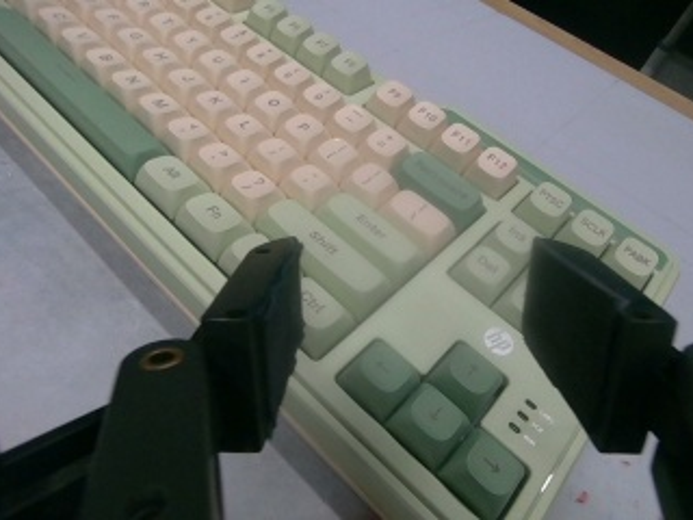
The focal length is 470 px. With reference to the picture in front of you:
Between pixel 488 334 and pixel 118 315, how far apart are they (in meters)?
0.123

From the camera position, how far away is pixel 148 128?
0.614 ft

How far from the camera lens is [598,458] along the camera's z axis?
15.9 cm

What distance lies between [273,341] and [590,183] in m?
0.248

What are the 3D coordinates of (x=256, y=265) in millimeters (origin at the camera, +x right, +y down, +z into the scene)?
(-17, 1, 91)

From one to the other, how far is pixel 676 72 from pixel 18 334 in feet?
5.601

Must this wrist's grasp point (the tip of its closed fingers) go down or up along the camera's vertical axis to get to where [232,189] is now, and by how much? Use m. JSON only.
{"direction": "up", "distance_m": 0.031}

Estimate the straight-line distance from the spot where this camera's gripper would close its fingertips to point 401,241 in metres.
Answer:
0.054

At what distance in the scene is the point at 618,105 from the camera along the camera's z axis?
0.335 meters

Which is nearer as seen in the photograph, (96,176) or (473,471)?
(473,471)

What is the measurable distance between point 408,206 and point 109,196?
0.105m

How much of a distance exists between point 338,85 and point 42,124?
4.78 inches

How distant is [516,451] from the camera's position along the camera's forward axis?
0.130m

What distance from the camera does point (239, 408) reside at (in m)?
0.076

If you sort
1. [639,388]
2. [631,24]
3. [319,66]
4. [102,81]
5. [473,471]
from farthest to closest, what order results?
1. [631,24]
2. [319,66]
3. [102,81]
4. [473,471]
5. [639,388]

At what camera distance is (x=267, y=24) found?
9.31 inches

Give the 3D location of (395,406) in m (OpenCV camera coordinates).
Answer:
(0.014, 0.041, 0.132)

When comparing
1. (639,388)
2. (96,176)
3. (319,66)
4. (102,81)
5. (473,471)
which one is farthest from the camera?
(319,66)

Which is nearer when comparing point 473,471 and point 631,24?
point 473,471

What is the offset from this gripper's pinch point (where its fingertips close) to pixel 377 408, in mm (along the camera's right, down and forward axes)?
(-7, 35, 19)

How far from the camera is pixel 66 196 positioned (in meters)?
0.189

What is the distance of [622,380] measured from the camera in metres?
0.070

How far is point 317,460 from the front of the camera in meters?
0.143

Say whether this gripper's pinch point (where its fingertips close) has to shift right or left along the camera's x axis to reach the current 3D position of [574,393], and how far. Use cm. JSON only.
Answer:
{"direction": "right", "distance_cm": 2.5}

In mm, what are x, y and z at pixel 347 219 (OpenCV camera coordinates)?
(1, -14, 167)

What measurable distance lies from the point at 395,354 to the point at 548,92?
273 millimetres

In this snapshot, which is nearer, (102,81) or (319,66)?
(102,81)
